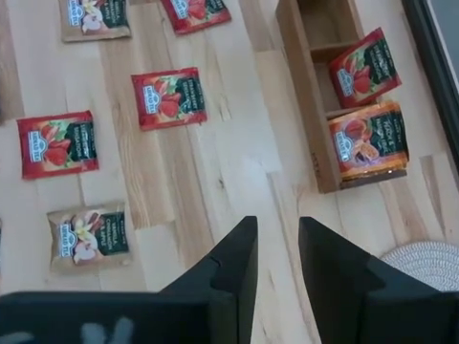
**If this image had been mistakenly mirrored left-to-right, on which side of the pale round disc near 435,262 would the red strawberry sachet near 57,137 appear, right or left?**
right

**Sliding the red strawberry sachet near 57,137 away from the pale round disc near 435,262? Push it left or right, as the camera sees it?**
left

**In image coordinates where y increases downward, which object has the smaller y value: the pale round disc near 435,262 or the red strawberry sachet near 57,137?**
the red strawberry sachet

